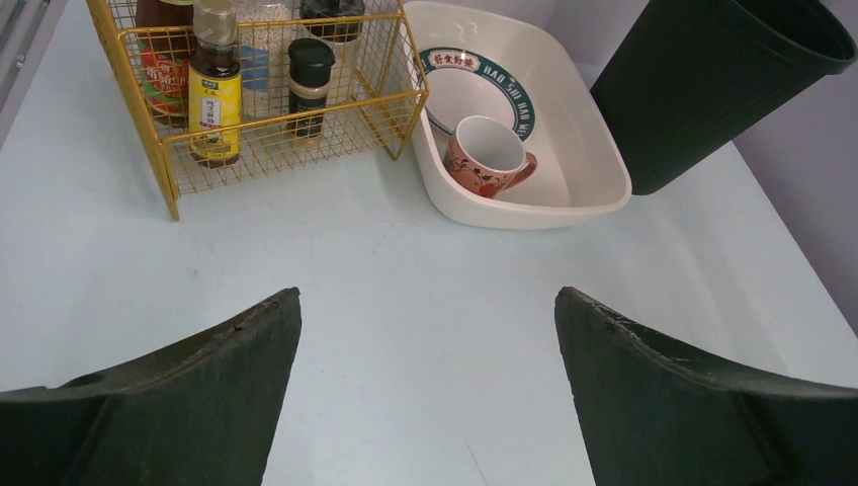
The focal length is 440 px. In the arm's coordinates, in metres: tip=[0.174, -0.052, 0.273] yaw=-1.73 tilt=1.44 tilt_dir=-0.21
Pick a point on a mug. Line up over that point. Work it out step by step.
Mug: at (490, 142)
Where the gripper would land: (331, 429)
Gap right in the picture ≈ 0.132 m
Gap up in the picture ≈ 0.293 m
Picture right, in the arm's axes = (cos(yaw), sin(yaw)) = (cos(-1.73), sin(-1.73)) = (-0.159, -0.987)
Picture up, in the arm's axes = (-sin(yaw), cos(yaw)) = (0.987, -0.159)
Move = gap right * picture right + gap up * picture up = 0.132 * (-0.159, -0.987) + 0.293 * (0.987, -0.159) = (0.268, -0.177) m
New position = tip + move = (0.174, -0.052) + (0.268, -0.177) = (0.442, -0.229) m
Distance to move = sqrt(0.268^2 + (-0.177)^2) = 0.321 m
Lined up before the move (within 0.02 m)? 0.321 >= 0.02, so no
